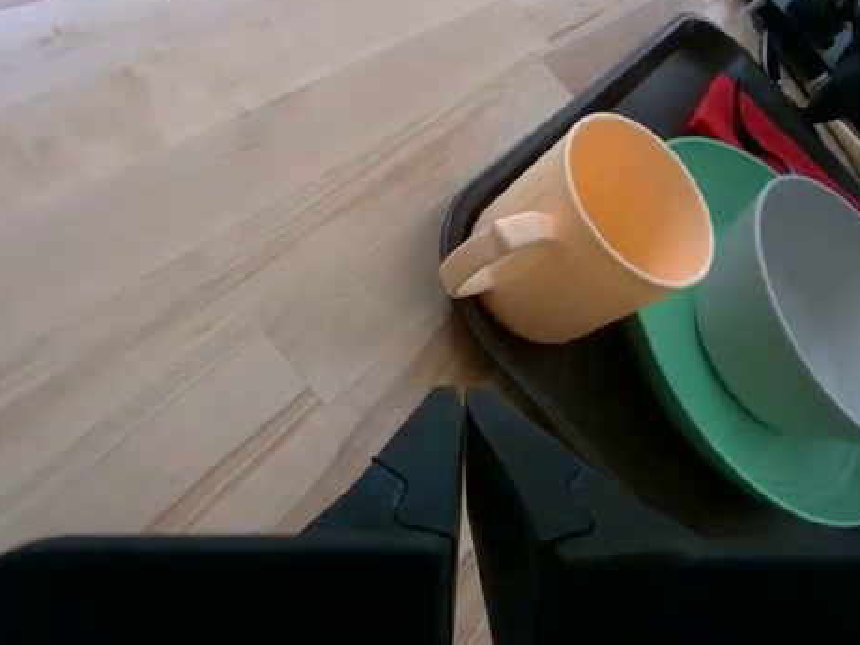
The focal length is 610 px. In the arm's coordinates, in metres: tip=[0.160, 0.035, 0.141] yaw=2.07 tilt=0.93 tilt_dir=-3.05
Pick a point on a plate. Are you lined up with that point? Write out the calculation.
Plate: pixel (834, 479)
Spot straight below the gripper: (255, 528)
Error right in the picture ≈ 0.337 m
Error up in the picture ≈ 0.044 m
Picture right, in the arm's axes = (cos(yaw), sin(yaw)) = (cos(2.07), sin(2.07)) = (-0.479, 0.878)
Picture up, in the arm's axes = (-sin(yaw), cos(yaw)) = (-0.878, -0.479)
Move = error right * picture right + error up * picture up = 0.337 * (-0.479, 0.878) + 0.044 * (-0.878, -0.479) = (-0.200, 0.275) m
Goal = tip + move = (0.160, 0.035) + (-0.200, 0.275) = (-0.040, 0.310) m
Length of the move = sqrt((-0.200)^2 + 0.275^2) = 0.340 m
Lined up (within 0.02 m)? 0.340 >= 0.02, so no
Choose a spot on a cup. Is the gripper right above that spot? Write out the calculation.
Cup: pixel (589, 242)
Spot straight below the gripper: (255, 528)
Error right in the picture ≈ 0.102 m
Error up in the picture ≈ 0.107 m
Picture right, in the arm's axes = (cos(yaw), sin(yaw)) = (cos(2.07), sin(2.07)) = (-0.479, 0.878)
Picture up, in the arm's axes = (-sin(yaw), cos(yaw)) = (-0.878, -0.479)
Move = error right * picture right + error up * picture up = 0.102 * (-0.479, 0.878) + 0.107 * (-0.878, -0.479) = (-0.143, 0.038) m
Goal = tip + move = (0.160, 0.035) + (-0.143, 0.038) = (0.017, 0.073) m
Length of the move = sqrt((-0.143)^2 + 0.038^2) = 0.148 m
Lined up (within 0.02 m)? 0.148 >= 0.02, so no
